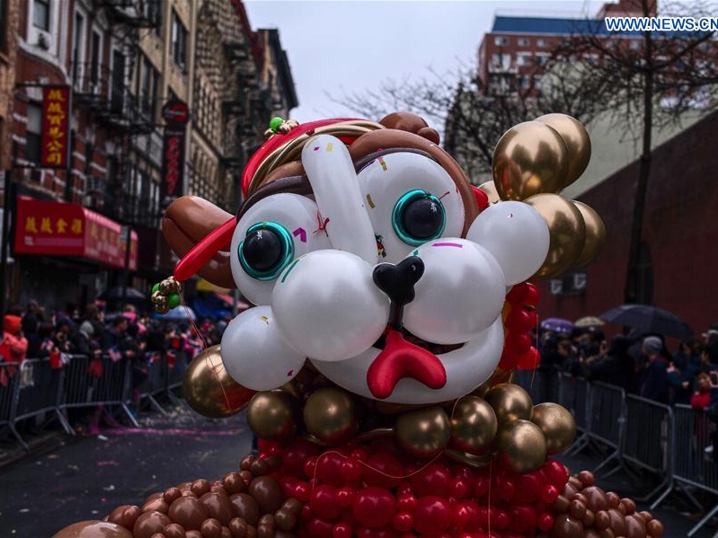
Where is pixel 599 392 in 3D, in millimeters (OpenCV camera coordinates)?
(3003, 1535, 11593)

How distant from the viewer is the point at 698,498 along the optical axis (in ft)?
29.4

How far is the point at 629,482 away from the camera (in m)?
10.3

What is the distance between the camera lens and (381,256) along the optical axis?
9.25ft

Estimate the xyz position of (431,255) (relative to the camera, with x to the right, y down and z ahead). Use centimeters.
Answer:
(21, -4, 263)

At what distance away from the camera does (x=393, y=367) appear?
2.63m

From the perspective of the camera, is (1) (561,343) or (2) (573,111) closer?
(1) (561,343)

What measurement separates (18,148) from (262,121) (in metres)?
40.2

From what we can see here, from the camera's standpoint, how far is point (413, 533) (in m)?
2.76

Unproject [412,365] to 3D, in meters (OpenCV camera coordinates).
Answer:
(0.15, 0.27, 2.64)

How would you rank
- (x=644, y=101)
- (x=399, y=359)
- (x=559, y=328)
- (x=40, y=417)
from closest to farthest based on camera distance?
(x=399, y=359)
(x=40, y=417)
(x=644, y=101)
(x=559, y=328)

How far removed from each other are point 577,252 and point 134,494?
6647mm

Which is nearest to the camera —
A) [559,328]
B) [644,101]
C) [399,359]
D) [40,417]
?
[399,359]

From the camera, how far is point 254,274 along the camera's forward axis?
2858 millimetres

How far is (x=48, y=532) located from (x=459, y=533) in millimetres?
5244

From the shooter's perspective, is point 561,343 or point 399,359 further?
point 561,343

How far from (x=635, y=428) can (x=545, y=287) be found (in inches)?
1025

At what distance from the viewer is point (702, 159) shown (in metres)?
17.6

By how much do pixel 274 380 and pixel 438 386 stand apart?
0.50 meters

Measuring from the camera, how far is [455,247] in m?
2.65

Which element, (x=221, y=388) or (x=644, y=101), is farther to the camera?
(x=644, y=101)

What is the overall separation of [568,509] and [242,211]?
57.3 inches

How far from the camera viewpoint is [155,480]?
9.51 meters
